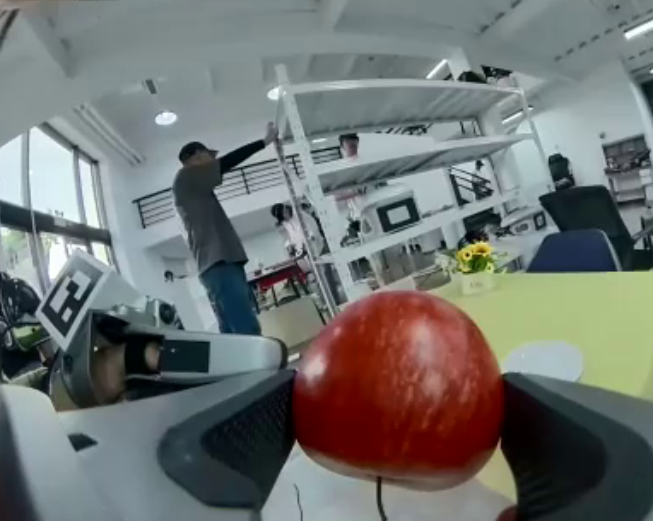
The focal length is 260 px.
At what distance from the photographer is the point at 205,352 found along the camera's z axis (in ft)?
0.514

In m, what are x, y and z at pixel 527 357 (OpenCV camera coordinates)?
(0.363, 0.193, 0.369)

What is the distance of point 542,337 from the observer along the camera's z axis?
40.4 centimetres

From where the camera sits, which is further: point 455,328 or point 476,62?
point 476,62

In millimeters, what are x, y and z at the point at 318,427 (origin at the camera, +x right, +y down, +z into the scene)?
(-4, 51, 73)

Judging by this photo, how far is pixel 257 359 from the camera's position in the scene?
16.2 cm

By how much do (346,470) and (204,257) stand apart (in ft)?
5.121

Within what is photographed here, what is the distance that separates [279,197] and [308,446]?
733.3 centimetres

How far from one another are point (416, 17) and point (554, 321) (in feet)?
9.462

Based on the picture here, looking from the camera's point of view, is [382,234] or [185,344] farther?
[382,234]

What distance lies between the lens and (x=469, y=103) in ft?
5.623

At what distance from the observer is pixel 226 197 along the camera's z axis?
23.022 ft

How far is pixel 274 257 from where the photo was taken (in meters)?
7.181

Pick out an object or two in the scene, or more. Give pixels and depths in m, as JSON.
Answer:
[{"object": "apple", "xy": [397, 386], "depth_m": 0.064}]

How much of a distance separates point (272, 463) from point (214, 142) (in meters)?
7.564

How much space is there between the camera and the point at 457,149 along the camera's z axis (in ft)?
4.658

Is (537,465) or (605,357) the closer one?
(537,465)

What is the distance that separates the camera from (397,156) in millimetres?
1253
